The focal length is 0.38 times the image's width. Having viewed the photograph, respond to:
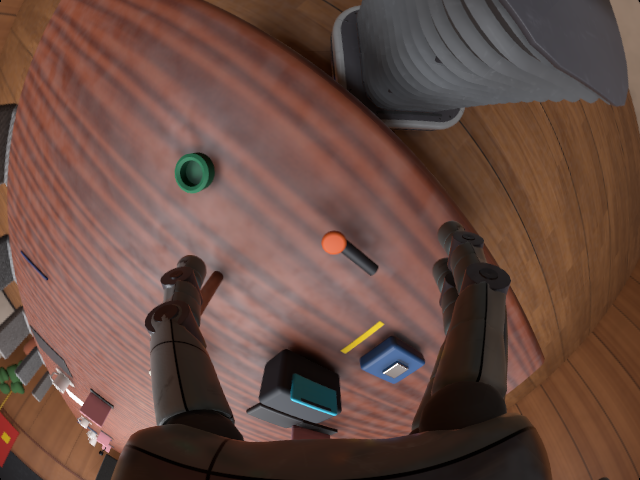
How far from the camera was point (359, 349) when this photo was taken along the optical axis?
380 millimetres

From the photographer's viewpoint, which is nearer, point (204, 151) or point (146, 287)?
point (204, 151)

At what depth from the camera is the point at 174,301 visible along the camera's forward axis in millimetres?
82

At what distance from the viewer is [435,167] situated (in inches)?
39.53

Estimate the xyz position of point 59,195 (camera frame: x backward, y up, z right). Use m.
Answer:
(-0.261, 0.086, -0.504)

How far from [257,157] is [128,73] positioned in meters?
0.245

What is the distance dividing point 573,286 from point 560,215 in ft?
3.281

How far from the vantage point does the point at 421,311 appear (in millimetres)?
349

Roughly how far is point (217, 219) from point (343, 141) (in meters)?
0.182

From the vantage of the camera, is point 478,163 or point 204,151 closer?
point 204,151

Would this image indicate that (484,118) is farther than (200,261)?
Yes

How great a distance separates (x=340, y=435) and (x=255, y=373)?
15.59 inches

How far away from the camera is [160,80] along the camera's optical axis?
21.1cm

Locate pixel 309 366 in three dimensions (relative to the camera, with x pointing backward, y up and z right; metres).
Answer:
(-0.370, -0.215, -0.018)

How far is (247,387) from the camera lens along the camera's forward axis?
0.436m

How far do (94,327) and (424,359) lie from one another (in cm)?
76.8

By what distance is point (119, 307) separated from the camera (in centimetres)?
35.7

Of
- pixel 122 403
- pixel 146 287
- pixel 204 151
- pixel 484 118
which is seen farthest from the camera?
pixel 484 118

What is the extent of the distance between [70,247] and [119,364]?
374 mm

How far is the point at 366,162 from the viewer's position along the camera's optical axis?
26.2 centimetres

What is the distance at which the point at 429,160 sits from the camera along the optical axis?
3.255ft

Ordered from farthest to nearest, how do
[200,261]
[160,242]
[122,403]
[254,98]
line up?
[122,403]
[160,242]
[254,98]
[200,261]

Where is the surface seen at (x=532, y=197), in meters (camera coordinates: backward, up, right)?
(-1.042, 0.258, 1.291)
